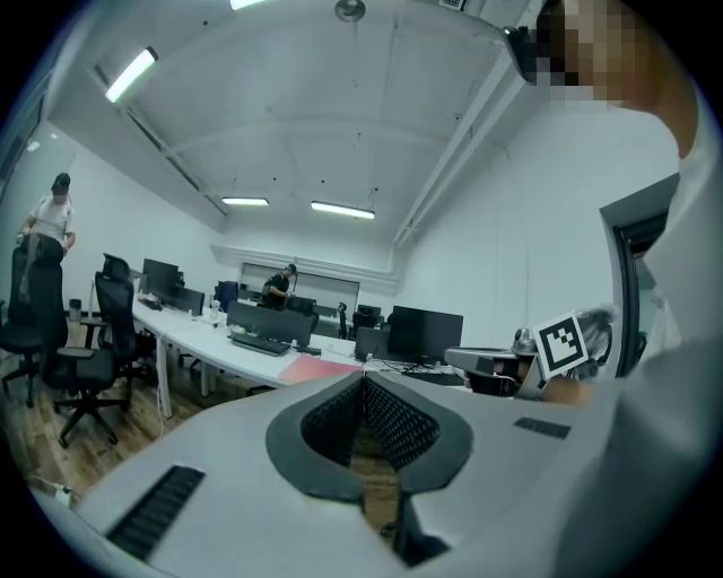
Which is nearer in depth, point <417, 350> or point <307, 242>?
Point <417, 350>
For this image, determine the depth of point <279, 211>. Round it.
14 feet
how much deeper in the frame is point <392, 202> than point <449, 138>
Round it.
5 feet
quick check: point <322, 370> or point <389, 140> closer to cam?
Point <322, 370>
